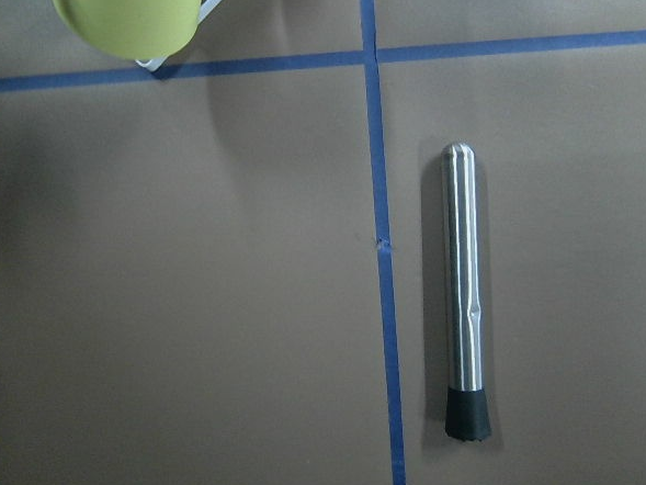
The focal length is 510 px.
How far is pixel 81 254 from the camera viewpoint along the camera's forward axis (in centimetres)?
36.3

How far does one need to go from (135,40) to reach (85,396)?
0.256 meters

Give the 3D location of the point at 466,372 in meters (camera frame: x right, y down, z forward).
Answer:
(0.102, 0.093, 0.366)

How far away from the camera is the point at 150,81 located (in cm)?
35.6

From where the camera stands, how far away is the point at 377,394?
0.378 m

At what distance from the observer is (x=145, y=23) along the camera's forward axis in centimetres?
25.1

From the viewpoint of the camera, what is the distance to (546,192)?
0.371 m

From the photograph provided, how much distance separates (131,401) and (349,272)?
0.185 m

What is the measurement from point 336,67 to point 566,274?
22.5 cm

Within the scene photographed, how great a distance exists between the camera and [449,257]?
368mm

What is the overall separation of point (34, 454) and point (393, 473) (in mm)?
265

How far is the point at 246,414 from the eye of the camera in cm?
37.7

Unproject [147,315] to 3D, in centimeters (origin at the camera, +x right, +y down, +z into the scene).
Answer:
(-12.7, 5.3, 36.9)

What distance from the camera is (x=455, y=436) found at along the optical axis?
371 millimetres

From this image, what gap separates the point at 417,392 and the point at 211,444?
157 millimetres

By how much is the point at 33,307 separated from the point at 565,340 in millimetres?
389

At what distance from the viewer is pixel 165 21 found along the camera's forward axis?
0.254 m

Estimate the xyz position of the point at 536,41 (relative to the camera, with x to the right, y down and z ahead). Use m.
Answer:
(0.152, -0.143, 0.363)
